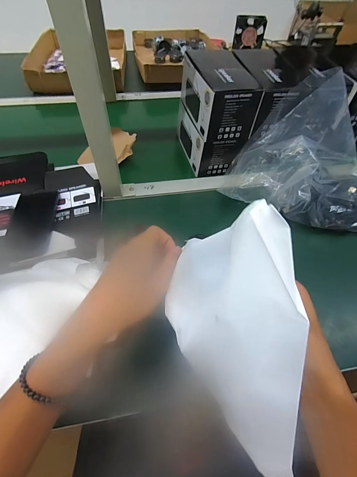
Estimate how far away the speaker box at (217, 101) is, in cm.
54.6
